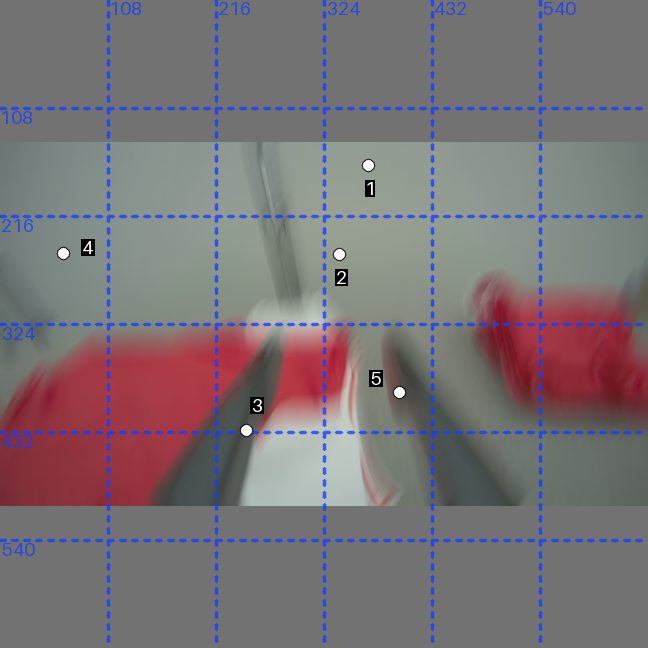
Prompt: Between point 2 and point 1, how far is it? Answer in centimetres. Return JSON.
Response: {"estimate_cm": 22}

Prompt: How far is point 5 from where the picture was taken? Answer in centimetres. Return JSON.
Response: {"estimate_cm": 9}

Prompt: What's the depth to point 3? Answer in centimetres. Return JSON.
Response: {"estimate_cm": 7}

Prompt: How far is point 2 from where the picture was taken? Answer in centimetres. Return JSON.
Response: {"estimate_cm": 69}

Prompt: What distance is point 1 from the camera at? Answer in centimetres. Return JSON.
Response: {"estimate_cm": 57}

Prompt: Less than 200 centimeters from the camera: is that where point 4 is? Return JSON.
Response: {"estimate": true}

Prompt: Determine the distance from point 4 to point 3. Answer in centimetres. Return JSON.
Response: {"estimate_cm": 110}

